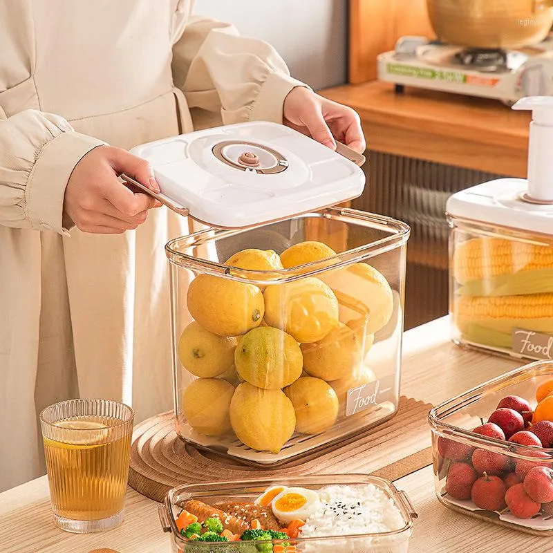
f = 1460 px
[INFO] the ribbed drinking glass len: 0.1 meters
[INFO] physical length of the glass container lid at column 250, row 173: 0.2 meters
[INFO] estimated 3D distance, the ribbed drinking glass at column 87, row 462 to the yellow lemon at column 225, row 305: 0.2 meters
